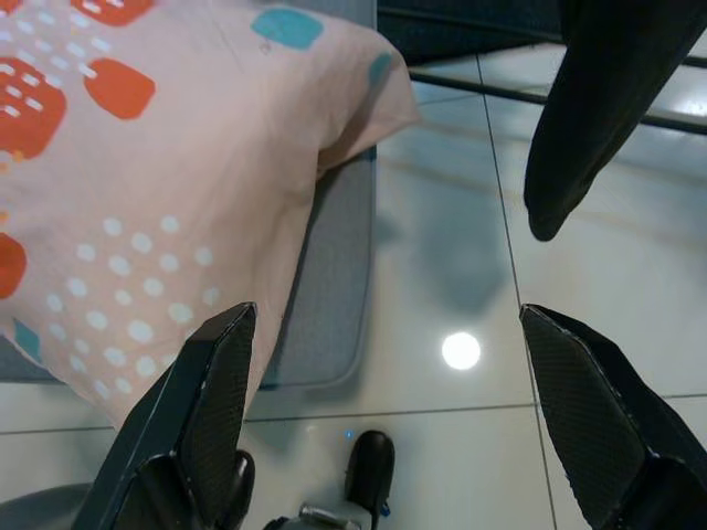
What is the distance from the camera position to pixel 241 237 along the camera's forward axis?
34.5 centimetres

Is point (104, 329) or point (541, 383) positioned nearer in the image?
point (541, 383)

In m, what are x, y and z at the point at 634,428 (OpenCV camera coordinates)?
(0.043, 0.027, 0.070)

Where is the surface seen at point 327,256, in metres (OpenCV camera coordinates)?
(-0.030, -0.002, 0.466)

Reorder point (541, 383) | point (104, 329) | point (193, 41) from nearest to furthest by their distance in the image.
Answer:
point (541, 383) → point (104, 329) → point (193, 41)

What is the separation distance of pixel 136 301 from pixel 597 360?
0.30m

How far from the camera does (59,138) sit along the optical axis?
0.33 m

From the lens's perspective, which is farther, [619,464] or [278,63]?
[278,63]

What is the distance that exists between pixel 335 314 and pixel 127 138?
24.2 cm

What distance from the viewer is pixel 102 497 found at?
0.06 m

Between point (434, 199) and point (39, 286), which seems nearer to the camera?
point (39, 286)

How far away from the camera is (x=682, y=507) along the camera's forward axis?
0.214 feet

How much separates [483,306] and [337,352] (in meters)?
0.44

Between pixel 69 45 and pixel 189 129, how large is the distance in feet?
0.42

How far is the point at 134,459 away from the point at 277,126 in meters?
0.32

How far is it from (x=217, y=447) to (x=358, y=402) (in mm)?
742

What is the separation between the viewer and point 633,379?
3.12 inches

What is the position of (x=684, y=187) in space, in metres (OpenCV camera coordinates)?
(0.621, -0.135, 0.854)

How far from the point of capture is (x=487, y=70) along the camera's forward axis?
39.00 inches

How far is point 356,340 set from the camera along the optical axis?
464 millimetres

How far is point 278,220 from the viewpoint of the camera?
38.1 centimetres

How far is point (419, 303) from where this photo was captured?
32.79 inches

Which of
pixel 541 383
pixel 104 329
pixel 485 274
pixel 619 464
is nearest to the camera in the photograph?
pixel 619 464
